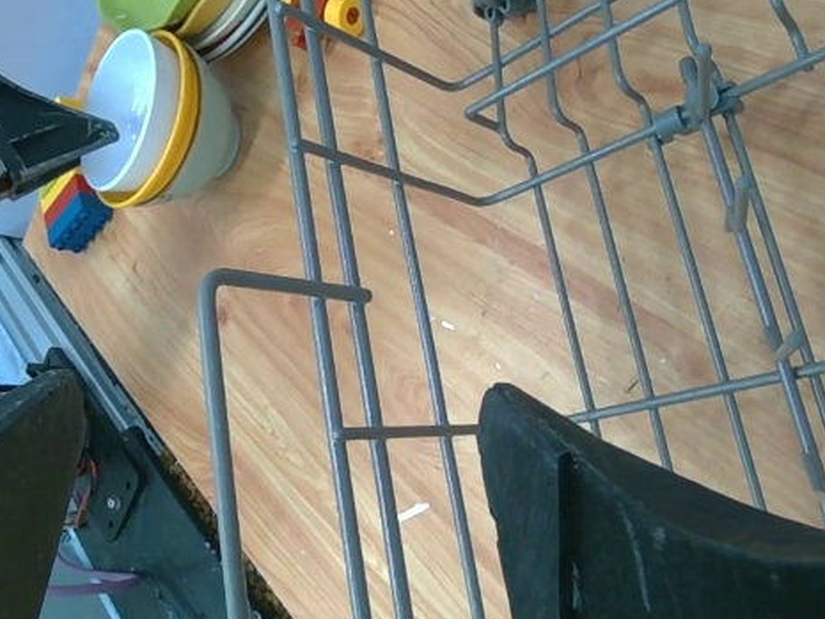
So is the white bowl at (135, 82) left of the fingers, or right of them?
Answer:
left
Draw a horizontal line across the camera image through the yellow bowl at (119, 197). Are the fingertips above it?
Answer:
no
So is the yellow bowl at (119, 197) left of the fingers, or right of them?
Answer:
left
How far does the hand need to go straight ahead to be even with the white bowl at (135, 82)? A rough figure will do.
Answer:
363 mm
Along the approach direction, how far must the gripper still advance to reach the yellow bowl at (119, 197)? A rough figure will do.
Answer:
299 mm
